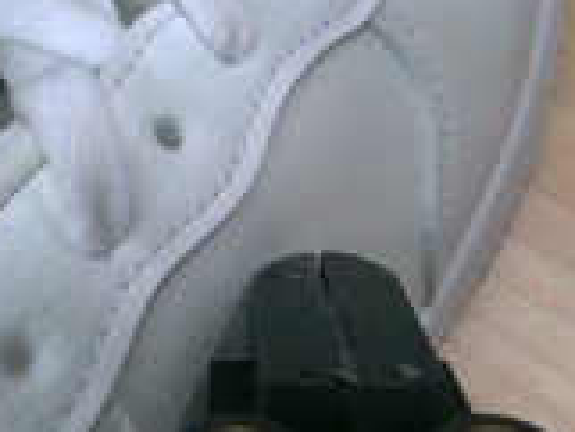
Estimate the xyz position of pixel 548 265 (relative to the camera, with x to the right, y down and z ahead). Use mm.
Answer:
(54, 11, 164)

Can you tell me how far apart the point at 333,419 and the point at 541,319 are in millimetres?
95

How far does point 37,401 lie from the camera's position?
0.098 metres

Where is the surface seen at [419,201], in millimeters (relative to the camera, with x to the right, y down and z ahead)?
(22, -2, 133)

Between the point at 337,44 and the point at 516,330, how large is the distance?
7.3 centimetres

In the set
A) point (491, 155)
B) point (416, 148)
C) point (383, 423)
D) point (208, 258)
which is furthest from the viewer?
point (491, 155)

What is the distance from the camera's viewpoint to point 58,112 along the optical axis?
100 millimetres

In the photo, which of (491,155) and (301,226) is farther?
(491,155)

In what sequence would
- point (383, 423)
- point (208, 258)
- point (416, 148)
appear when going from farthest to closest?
point (416, 148)
point (208, 258)
point (383, 423)

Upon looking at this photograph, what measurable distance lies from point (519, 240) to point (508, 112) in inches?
1.10

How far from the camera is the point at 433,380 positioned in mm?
78

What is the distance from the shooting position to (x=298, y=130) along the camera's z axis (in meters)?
0.122

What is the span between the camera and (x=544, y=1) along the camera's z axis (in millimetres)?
163

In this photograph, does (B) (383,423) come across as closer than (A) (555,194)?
Yes

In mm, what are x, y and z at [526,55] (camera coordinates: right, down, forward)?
(48, -32, 160)

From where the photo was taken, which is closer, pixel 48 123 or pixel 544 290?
pixel 48 123

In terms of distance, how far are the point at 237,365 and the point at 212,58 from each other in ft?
0.156

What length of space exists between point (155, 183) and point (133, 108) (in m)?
0.011

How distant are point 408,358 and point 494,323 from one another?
85mm

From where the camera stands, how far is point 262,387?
7.8cm

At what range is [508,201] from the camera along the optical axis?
0.539ft

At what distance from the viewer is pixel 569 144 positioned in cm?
17.2

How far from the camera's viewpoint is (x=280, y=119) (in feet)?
0.392
